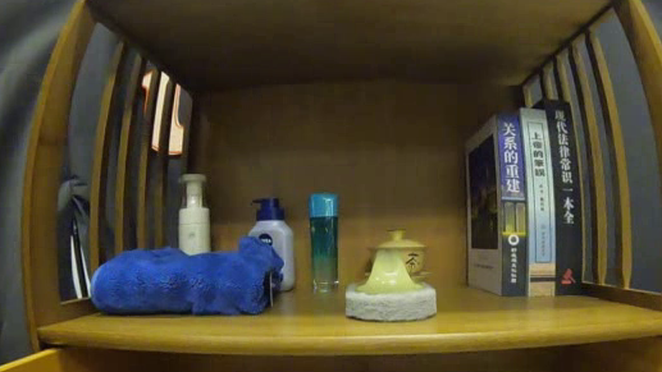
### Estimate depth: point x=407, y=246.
54.0 centimeters from the camera.

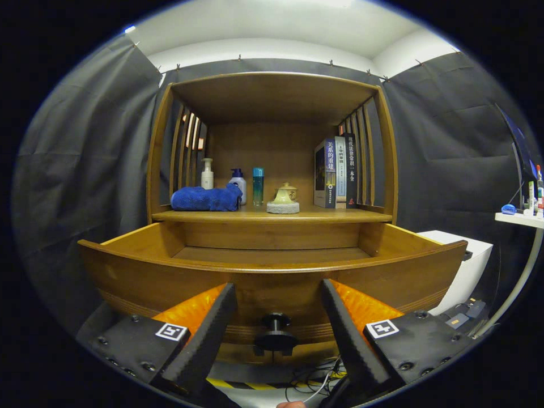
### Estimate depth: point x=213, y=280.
14.2 centimeters from the camera.

